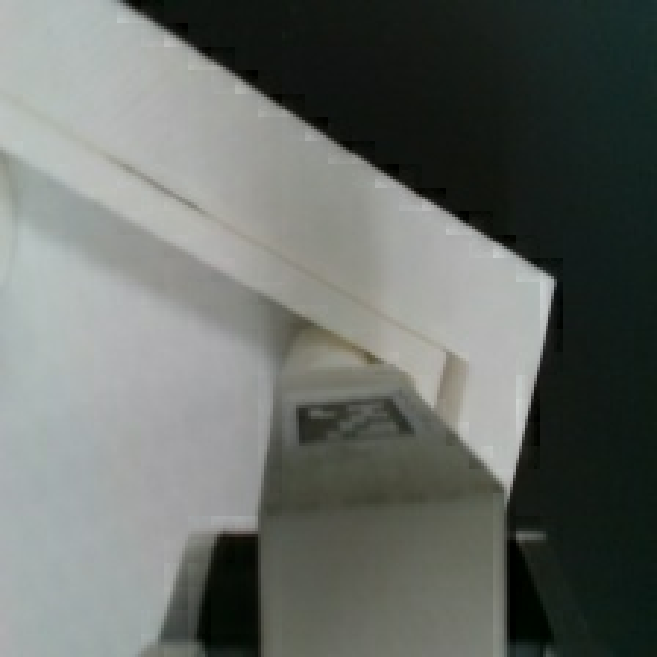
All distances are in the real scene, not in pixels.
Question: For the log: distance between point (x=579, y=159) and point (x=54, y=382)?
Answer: 17.4 centimetres

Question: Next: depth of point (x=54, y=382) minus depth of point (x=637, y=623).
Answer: -3.7 centimetres

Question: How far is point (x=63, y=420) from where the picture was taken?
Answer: 14.5 centimetres

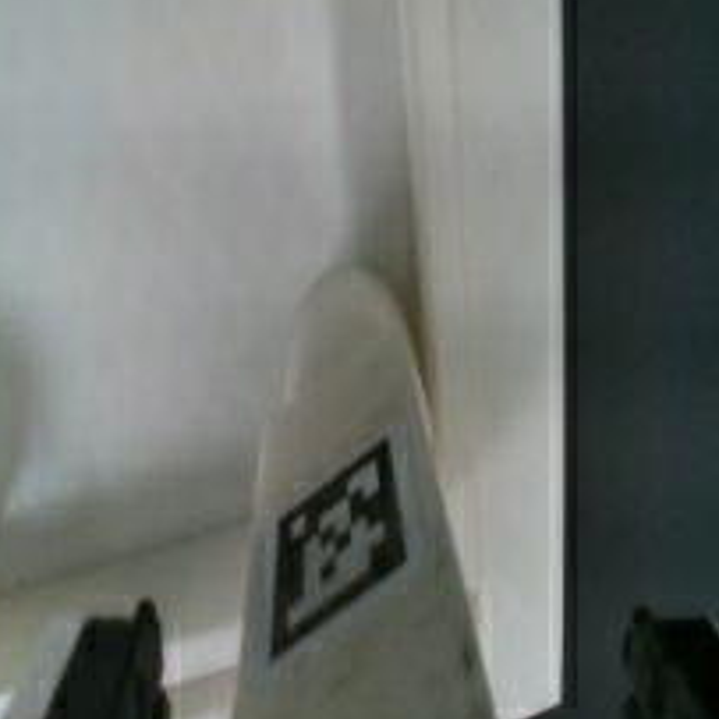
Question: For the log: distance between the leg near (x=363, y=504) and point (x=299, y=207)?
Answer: 6.0 centimetres

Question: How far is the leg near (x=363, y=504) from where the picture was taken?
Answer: 8.5 centimetres

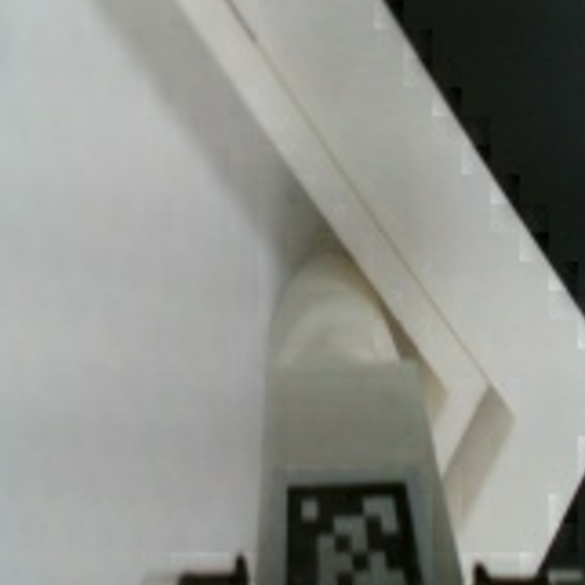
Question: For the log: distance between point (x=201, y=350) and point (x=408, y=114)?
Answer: 6.5 centimetres

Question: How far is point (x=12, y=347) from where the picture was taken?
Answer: 15.2 centimetres

